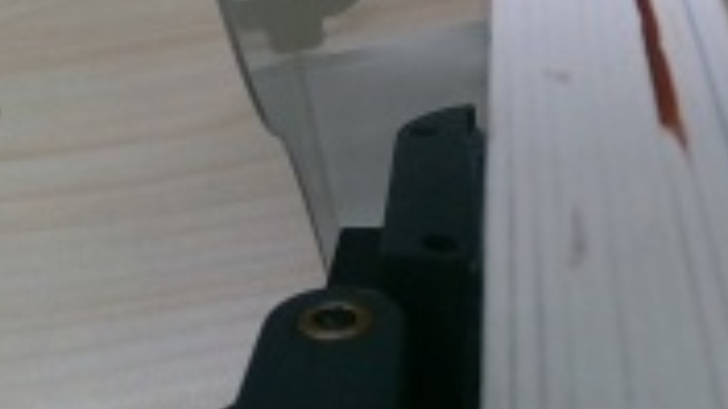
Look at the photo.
[request] please estimate depth for the surface at <113, 303>
(a) 21.1 centimetres
(b) 51.1 centimetres
(c) 32.8 centimetres
(d) 79.7 centimetres
[reply] a
[request] What's the distance to the surface at <262, 221> from the camera position?
(a) 12.2 centimetres
(b) 40.0 centimetres
(c) 22.1 centimetres
[reply] c
[request] For my depth test, please say which of the surface at <213, 249> and the surface at <68, 68> is the farther object.
(a) the surface at <68, 68>
(b) the surface at <213, 249>
[reply] a
[request] Checking: how far is the surface at <229, 134> from my camera right now?
(a) 11.9 centimetres
(b) 24.0 centimetres
(c) 5.9 centimetres
[reply] b
[request] Distance of the surface at <142, 68> from the lens?
(a) 12.4 centimetres
(b) 2.8 centimetres
(c) 5.9 centimetres
(d) 25.9 centimetres
[reply] d
